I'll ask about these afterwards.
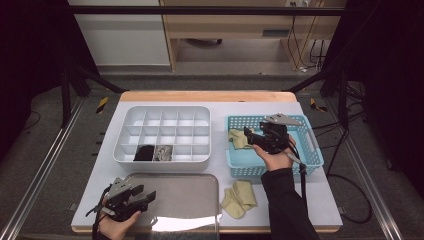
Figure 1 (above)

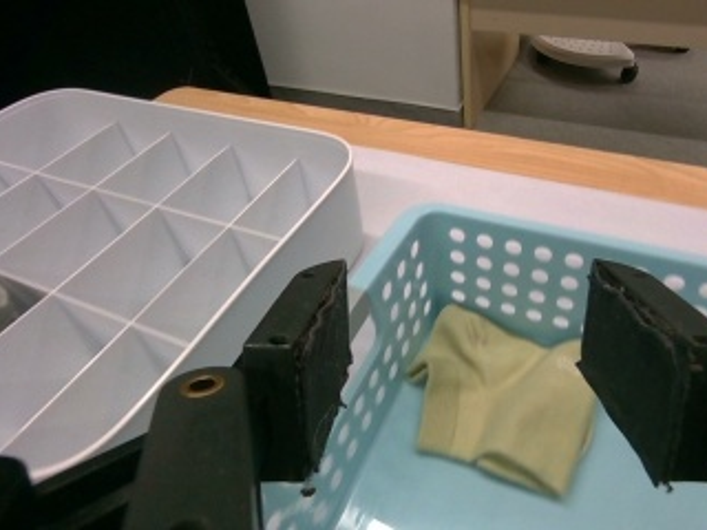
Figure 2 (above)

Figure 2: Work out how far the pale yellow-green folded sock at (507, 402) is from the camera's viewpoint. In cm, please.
24.0
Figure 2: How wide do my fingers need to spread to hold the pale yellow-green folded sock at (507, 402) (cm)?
9.6
